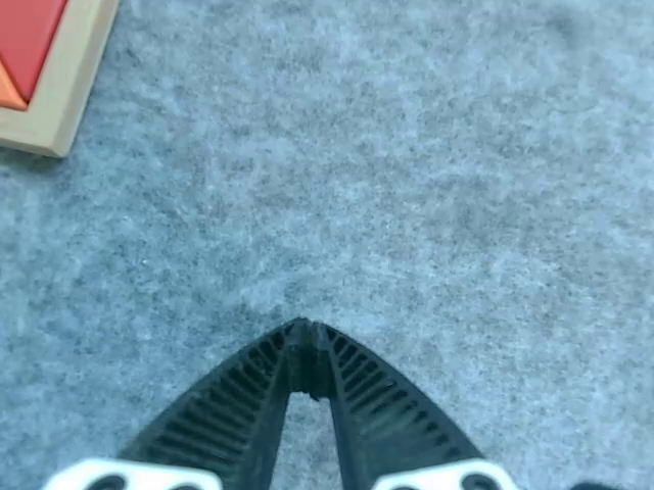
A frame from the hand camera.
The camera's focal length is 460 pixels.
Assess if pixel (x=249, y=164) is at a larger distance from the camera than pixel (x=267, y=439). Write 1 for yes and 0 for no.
1
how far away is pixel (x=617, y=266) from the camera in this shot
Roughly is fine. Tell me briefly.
141 mm.
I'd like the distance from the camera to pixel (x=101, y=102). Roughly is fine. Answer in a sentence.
That's 145 mm.
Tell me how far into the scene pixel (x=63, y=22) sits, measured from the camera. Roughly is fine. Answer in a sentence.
Its depth is about 139 mm.
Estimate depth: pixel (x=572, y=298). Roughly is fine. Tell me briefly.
Depth: 139 mm.
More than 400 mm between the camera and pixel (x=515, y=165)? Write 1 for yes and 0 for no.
0
